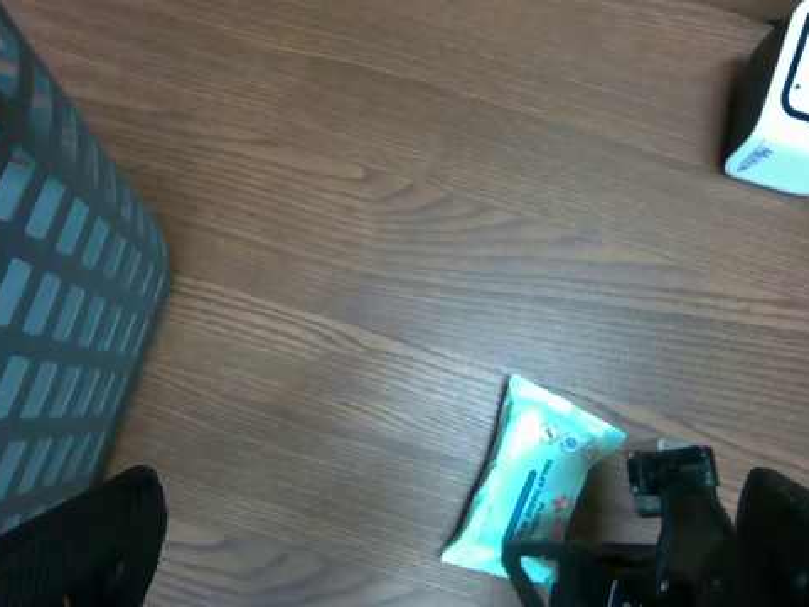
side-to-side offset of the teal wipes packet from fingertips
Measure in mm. 75 right
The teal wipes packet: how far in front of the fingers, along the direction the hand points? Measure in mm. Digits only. 224
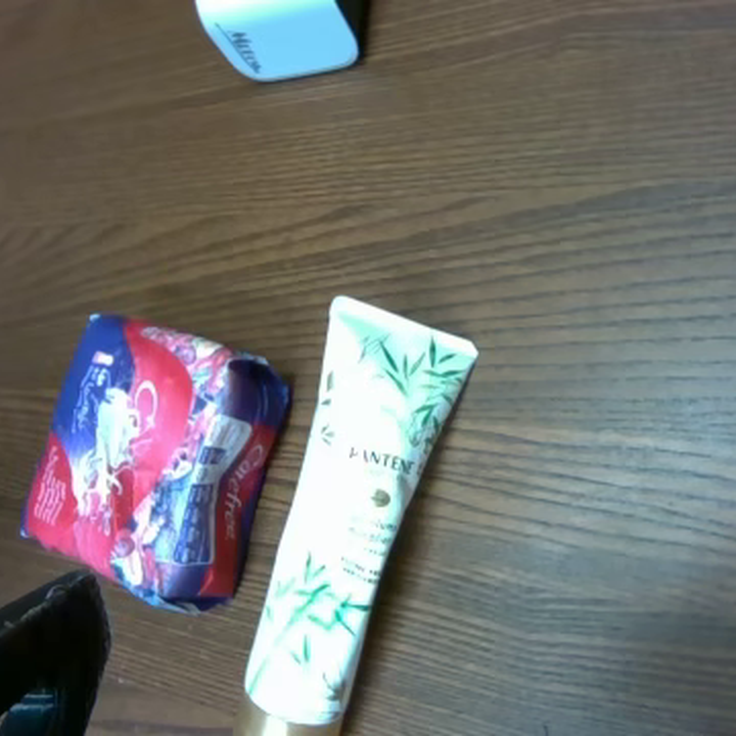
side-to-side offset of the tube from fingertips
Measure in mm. 14 left
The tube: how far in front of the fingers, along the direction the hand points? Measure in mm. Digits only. 203
